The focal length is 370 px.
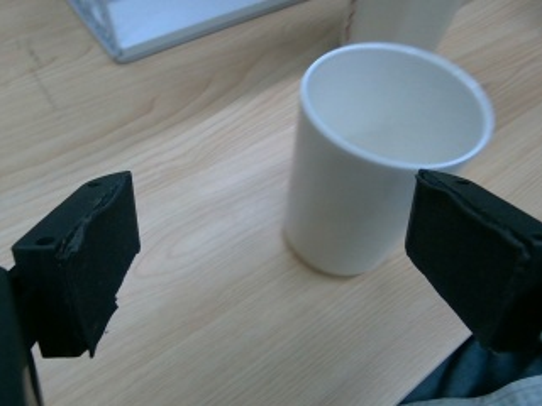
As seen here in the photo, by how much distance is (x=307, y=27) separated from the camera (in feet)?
1.197

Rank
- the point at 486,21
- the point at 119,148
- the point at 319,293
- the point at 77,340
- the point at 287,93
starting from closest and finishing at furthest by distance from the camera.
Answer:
the point at 77,340, the point at 319,293, the point at 119,148, the point at 287,93, the point at 486,21

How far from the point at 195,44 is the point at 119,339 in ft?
0.856

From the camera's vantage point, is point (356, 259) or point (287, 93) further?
point (287, 93)

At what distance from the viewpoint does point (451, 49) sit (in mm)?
365

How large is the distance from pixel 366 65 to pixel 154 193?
0.489ft

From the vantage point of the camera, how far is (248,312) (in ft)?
0.658

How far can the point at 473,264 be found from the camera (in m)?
0.082

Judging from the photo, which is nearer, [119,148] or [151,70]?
[119,148]

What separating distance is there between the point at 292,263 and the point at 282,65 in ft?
0.627

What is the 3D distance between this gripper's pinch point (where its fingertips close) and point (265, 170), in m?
0.148

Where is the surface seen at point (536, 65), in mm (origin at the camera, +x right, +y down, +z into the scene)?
(249, -130, 360)

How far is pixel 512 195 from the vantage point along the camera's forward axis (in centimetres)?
26.6

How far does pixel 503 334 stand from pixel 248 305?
5.56 inches

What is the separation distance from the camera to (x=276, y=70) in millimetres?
322

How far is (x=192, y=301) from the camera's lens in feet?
0.658

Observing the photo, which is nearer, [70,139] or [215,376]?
[215,376]

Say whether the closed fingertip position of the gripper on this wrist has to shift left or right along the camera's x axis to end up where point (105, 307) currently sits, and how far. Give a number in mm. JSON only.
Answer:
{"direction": "left", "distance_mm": 41}

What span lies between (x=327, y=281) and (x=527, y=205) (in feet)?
0.515

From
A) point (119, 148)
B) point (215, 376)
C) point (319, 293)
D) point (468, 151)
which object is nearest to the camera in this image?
point (468, 151)

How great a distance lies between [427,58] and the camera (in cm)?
16.8

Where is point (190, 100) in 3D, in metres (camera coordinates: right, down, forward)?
(-0.065, -0.082, 0.290)

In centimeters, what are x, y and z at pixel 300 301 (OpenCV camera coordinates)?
(1.6, 5.5, 20.7)

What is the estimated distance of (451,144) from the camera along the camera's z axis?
0.556 feet

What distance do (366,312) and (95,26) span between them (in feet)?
1.071

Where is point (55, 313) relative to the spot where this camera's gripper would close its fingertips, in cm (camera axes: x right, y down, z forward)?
(-4.5, 1.9, -4.4)

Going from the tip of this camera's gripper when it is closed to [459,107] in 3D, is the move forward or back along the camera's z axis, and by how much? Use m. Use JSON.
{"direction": "forward", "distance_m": 0.053}
